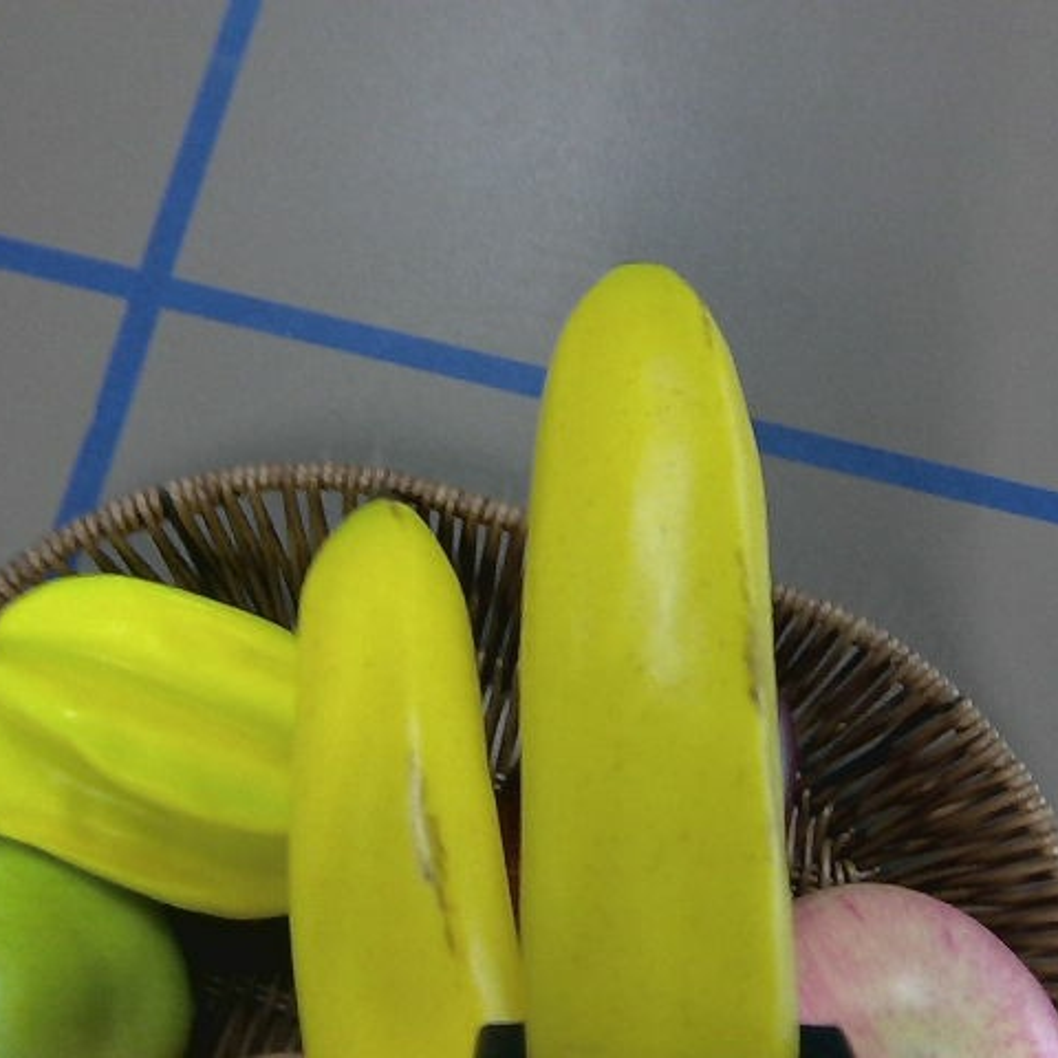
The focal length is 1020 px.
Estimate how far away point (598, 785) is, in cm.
11.8
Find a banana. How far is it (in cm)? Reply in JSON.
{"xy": [655, 893], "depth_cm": 11.4}
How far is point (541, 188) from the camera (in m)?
0.326
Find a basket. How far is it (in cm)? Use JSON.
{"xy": [911, 794], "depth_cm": 26.6}
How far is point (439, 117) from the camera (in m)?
0.328
